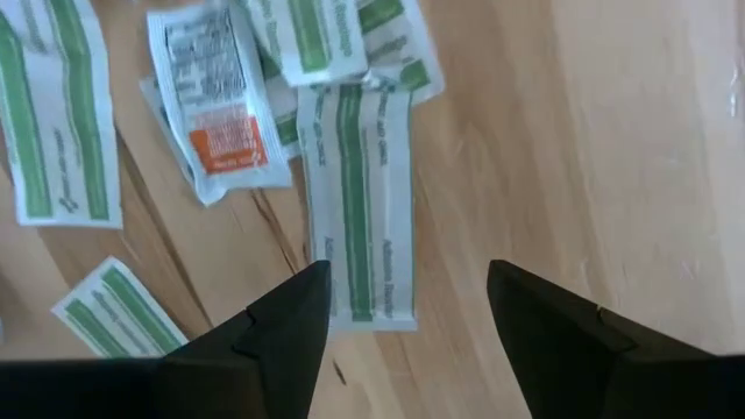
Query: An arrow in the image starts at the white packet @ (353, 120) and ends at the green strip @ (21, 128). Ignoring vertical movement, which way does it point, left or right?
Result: Left
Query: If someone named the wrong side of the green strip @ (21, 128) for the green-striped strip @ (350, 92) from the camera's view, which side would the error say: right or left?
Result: Left
